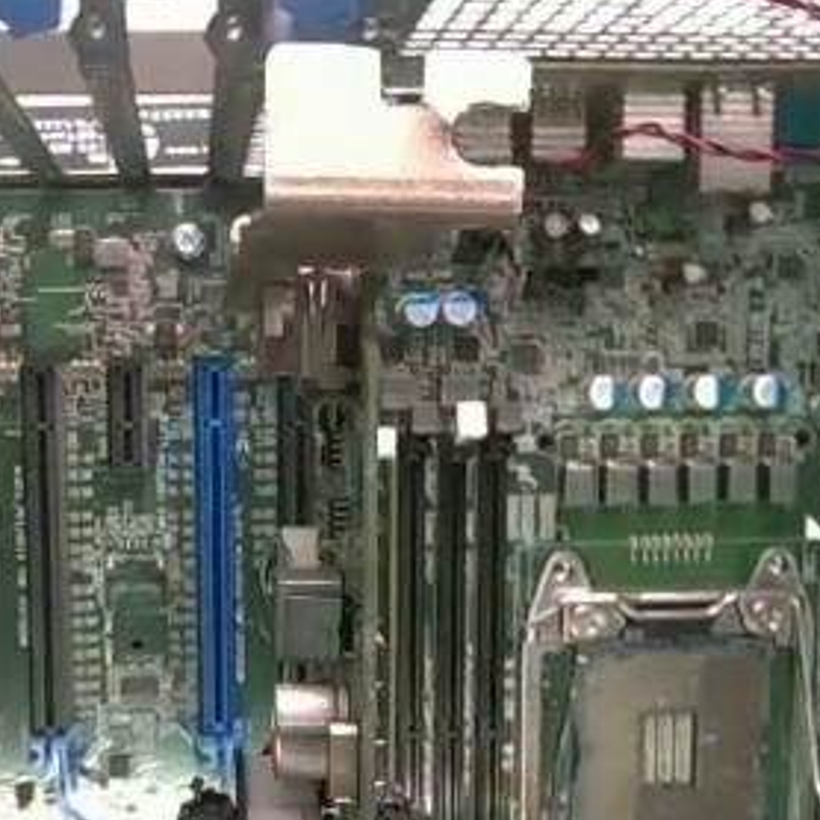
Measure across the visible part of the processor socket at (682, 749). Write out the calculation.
Physical size ≈ 7.8 cm
Edges: (520, 749), (815, 749)
Size in pixels = 815 - 520 = 295 px
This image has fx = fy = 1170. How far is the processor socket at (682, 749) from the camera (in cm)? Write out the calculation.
Depth = focal length × physical size / size in pixels = 1170 × 7.8 / 295 = 30.9 cm
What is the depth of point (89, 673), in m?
0.289
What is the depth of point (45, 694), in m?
0.285
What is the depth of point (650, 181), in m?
0.282
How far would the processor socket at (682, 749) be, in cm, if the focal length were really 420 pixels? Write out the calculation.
Depth = focal length × physical size / size in pixels = 420 × 7.8 / 295 = 11.1 cm
